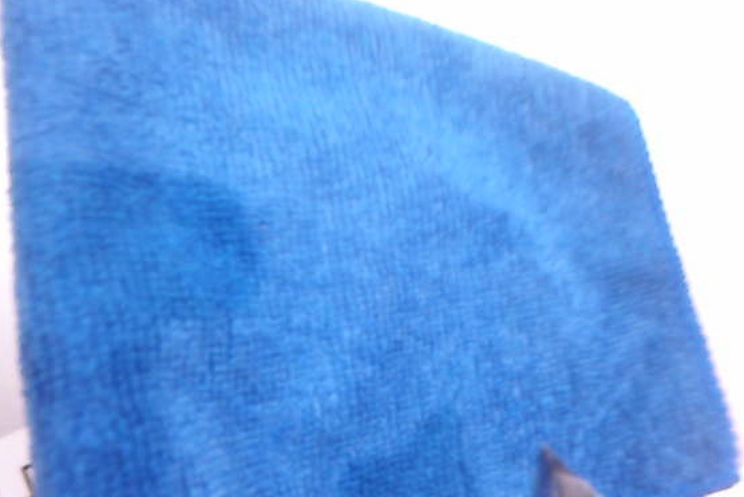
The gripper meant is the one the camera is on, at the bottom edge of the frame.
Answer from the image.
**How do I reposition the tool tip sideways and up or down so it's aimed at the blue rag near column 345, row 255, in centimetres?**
Translate 0.2 centimeters right and 1.1 centimeters up.

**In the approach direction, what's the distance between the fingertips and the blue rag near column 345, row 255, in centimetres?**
4.8 centimeters or so.

